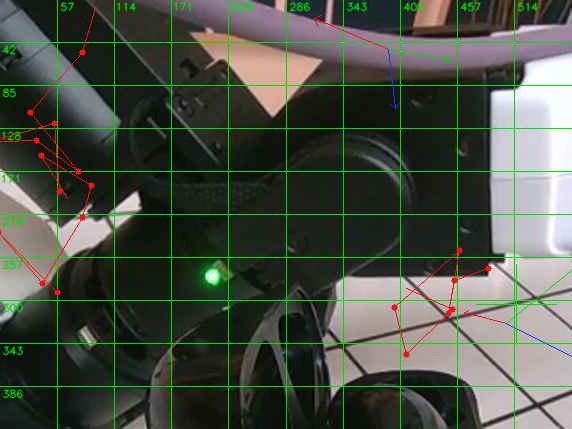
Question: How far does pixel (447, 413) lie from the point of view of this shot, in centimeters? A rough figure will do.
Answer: 8 cm

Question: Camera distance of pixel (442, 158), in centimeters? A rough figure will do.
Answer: 19 cm

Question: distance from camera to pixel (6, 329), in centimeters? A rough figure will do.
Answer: 27 cm

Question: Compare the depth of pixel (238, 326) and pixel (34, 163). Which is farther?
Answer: pixel (34, 163)

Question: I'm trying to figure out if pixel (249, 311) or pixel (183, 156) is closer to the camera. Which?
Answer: pixel (249, 311)

